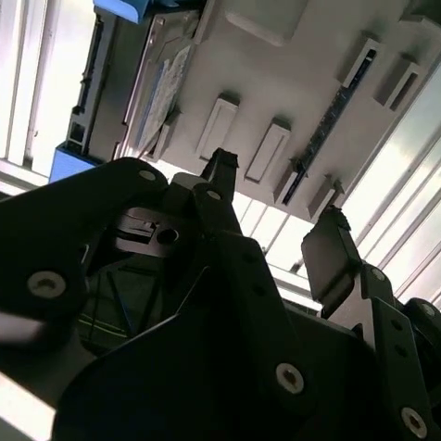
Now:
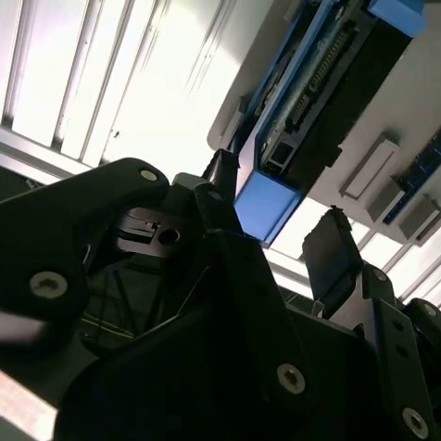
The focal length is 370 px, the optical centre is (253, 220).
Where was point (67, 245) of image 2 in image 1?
on the gripper
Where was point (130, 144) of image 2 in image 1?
[47, 142]
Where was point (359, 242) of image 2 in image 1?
[275, 224]
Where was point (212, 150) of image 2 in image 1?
[122, 143]
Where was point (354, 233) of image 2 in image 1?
[269, 216]
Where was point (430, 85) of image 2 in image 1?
[309, 70]
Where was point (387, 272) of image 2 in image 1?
hidden
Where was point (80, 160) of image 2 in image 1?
[5, 158]
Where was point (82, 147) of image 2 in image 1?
[6, 146]
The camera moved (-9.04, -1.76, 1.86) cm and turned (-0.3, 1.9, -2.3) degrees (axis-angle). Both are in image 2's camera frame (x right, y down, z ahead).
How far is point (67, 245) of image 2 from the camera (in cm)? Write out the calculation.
In image 1: it moves with the camera, so can't triangulate
Estimated depth ~ 7.0 cm
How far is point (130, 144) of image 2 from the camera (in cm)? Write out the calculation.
In image 1: (47, 142)
Lens distortion: small
With the camera's turn undone = (47, 142) rotated by (0.3, -1.9, 2.3) degrees = (34, 130)
Shift in x = 34 - 130 = -96 px
Pixels from centre = 34 - 253 = -219 px
Depth = (focal length * move right - pixels from centre * move ahead) / shift = (370 * (-9.04) - (-219) * 1.86) / (-96) = (-3344.8 - (-407.34)) / (-96) = -2937.46 / (-96) = 30.6 cm
